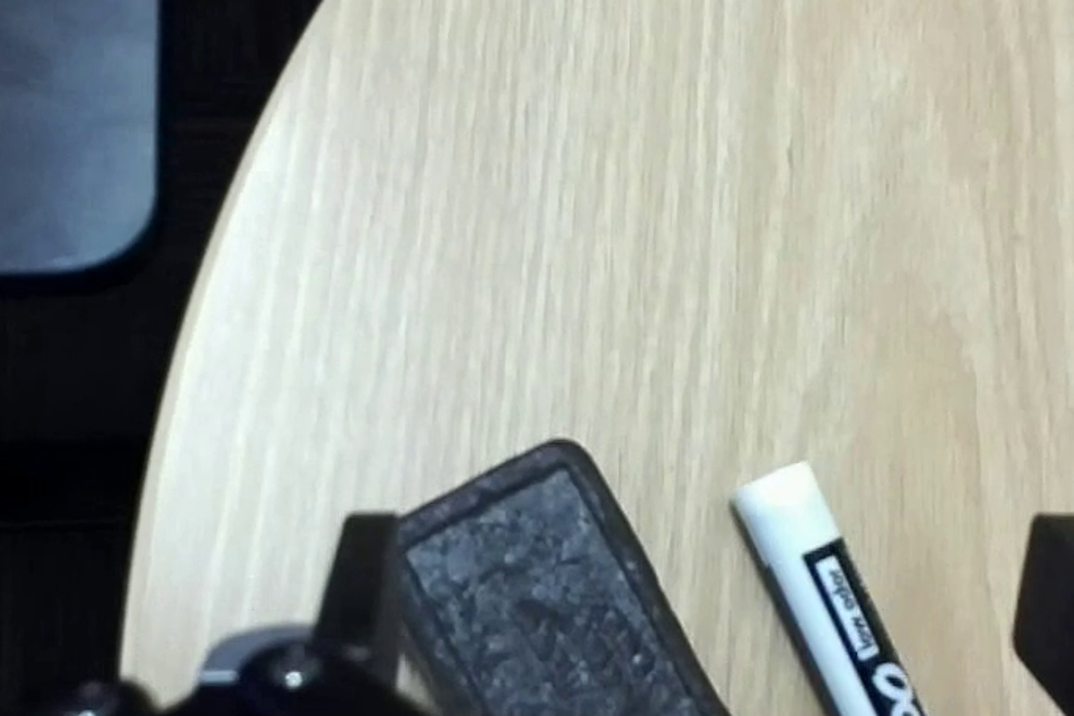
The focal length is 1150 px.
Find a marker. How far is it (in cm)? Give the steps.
Pixel: (784, 511)
Opposite edges: (807, 666), (884, 631)
Size in pixels = sqrt((884 - 807)^2 + (666 - 631)^2) = 85 px
Actual size ≈ 1.8 cm
Distance from the camera = focal length * actual size / size in pixels = 1150 * 1.8 / 85 = 24.4 cm
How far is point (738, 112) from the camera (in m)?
0.29
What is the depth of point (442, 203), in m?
0.28
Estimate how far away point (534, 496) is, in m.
0.24
